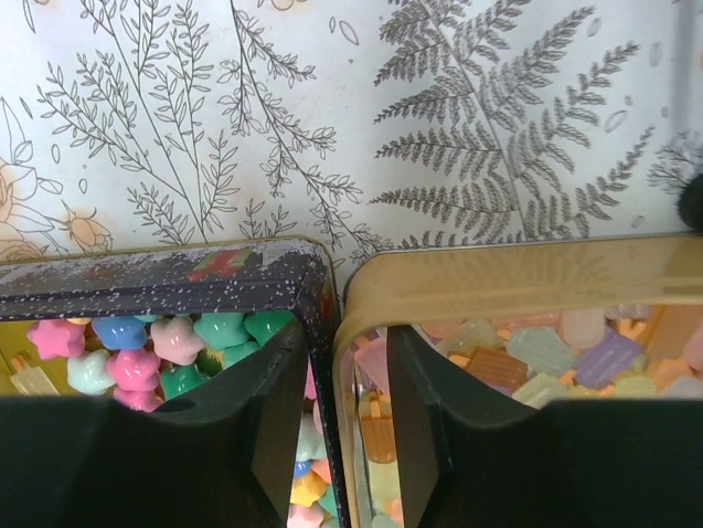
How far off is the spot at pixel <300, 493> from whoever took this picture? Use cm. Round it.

21 cm

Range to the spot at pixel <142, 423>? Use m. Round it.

0.04 m

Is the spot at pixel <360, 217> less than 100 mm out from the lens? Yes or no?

no

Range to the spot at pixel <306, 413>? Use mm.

193 mm

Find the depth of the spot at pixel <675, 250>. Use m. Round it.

0.15 m

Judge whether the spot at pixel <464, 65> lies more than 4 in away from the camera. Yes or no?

yes

